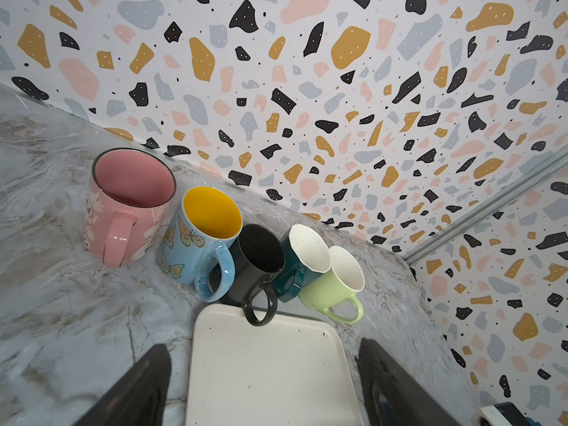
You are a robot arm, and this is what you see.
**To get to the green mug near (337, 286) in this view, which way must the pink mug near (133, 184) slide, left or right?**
right

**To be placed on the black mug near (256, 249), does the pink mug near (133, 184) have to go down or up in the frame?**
down

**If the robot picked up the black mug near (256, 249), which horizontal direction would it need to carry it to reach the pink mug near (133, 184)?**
left

